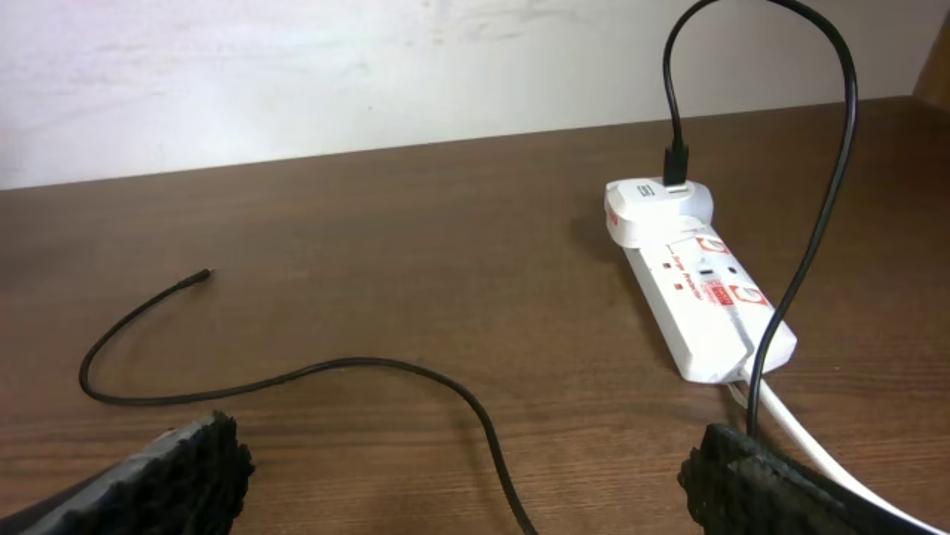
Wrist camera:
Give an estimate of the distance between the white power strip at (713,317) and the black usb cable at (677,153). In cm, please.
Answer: 11.7 cm
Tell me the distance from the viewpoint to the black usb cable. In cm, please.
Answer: 33.3 cm
